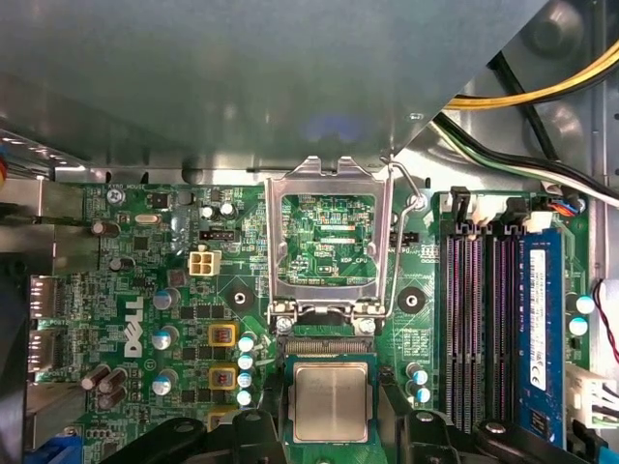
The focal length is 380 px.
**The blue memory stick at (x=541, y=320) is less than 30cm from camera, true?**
Yes.

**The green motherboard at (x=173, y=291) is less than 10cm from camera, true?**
No.

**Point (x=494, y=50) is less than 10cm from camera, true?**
Yes.

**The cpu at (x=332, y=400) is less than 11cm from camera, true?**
No.

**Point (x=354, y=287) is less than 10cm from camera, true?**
No.

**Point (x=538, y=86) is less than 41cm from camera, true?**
Yes.

